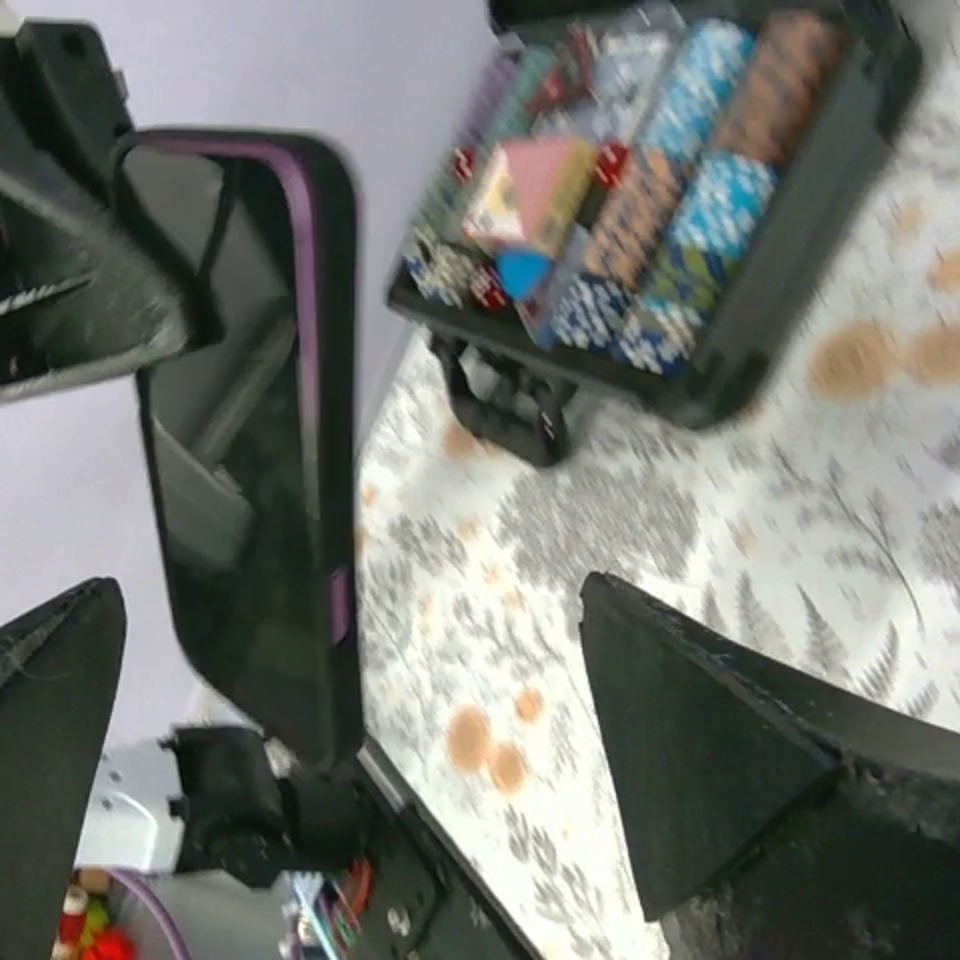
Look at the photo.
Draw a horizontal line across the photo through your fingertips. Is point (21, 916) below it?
yes
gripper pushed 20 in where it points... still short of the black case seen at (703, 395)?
no
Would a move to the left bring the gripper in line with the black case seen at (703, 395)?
no
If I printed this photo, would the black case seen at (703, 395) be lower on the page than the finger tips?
no
